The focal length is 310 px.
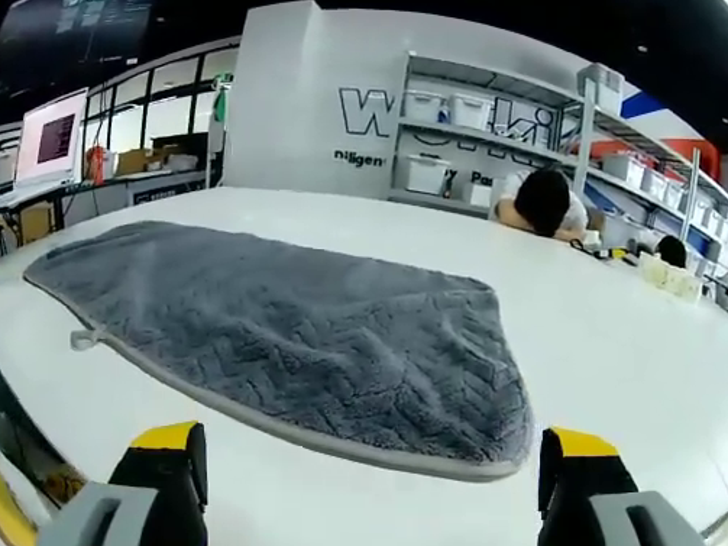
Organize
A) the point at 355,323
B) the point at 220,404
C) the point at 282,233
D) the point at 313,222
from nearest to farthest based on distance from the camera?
the point at 220,404 < the point at 355,323 < the point at 282,233 < the point at 313,222

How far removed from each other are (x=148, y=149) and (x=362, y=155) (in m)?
2.208

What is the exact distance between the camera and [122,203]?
1.697m

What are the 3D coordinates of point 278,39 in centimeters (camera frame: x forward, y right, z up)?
(224.6, -84.8, 227.5)

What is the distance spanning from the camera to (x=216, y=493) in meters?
0.112

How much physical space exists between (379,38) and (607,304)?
2.994m

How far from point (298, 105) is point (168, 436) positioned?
9.621ft

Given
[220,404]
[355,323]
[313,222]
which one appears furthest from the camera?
[313,222]

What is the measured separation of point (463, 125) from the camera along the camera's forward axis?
212.6cm

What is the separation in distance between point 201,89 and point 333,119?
2.153 meters

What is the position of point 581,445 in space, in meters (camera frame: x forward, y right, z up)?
(0.071, 0.073, -0.058)

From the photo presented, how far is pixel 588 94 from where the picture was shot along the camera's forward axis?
1865 millimetres

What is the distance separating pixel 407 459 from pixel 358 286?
0.227m

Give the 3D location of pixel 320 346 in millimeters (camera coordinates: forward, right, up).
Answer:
(235, -35, -58)

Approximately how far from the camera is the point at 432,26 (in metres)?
2.246

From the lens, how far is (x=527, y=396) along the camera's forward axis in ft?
0.643

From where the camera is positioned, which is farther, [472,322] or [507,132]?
[507,132]

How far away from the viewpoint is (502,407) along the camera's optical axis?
18.2cm

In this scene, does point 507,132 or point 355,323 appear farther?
point 507,132

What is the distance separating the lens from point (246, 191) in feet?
3.672

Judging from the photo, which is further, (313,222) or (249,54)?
(249,54)

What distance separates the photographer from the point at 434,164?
7.194 feet

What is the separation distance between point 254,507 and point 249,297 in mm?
215
